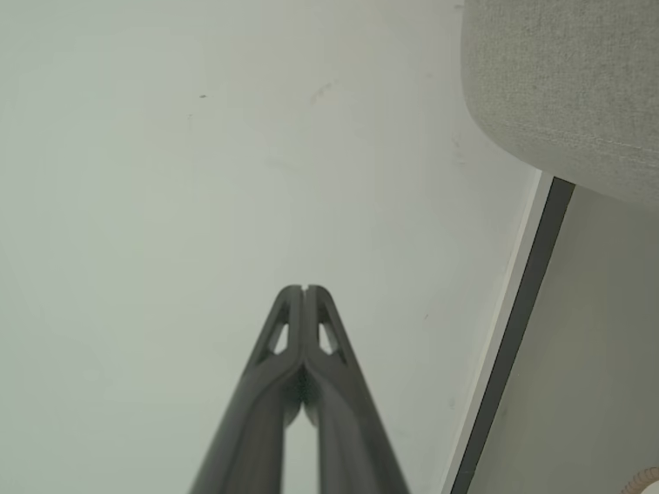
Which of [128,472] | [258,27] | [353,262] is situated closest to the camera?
[258,27]

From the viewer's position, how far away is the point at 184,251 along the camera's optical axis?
673 mm

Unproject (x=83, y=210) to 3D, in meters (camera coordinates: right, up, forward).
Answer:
(-0.381, 0.058, 0.636)

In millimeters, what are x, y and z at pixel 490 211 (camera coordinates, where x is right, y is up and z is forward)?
(258, 56, 696)

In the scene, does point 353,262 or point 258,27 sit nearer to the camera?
point 258,27

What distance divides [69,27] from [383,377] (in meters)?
0.735

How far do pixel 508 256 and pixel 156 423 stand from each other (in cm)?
71.5

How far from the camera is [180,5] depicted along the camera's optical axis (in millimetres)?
561

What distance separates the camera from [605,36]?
0.212m

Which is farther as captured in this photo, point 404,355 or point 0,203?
point 404,355

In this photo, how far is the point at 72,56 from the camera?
56.7 centimetres

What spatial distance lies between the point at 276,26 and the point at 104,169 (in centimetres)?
32.2

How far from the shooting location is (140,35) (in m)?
0.568

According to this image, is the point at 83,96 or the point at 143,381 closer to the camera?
the point at 83,96

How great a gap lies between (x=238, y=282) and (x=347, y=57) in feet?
1.243

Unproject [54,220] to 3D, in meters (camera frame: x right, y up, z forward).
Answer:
(-0.430, 0.042, 0.638)

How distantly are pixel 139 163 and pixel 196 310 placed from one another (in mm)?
253

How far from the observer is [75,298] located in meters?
0.683

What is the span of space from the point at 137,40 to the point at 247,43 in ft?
0.484

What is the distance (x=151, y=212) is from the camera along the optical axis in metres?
0.647

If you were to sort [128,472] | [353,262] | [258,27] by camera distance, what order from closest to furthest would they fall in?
[258,27]
[353,262]
[128,472]

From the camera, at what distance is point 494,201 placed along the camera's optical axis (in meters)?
0.691

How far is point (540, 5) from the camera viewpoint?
259 mm
